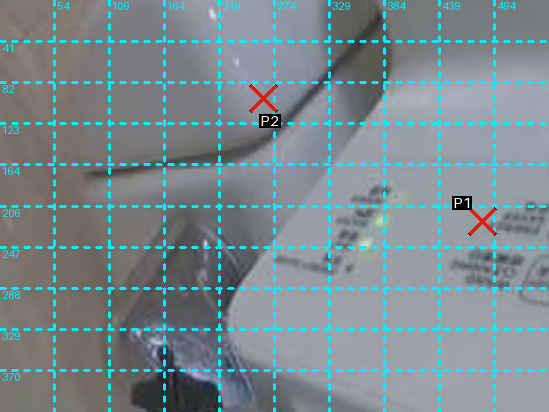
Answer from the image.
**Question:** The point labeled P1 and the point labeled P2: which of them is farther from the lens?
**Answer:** point labeled P2

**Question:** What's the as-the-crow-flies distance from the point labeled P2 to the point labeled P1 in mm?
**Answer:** 94

